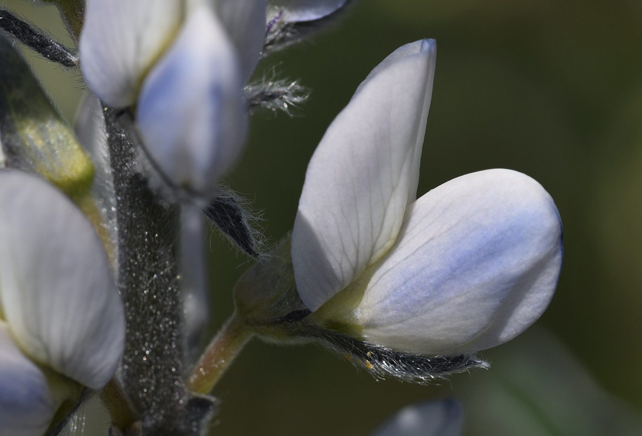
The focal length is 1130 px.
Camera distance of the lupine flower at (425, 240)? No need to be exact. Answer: Roughly 2 in from the viewpoint.
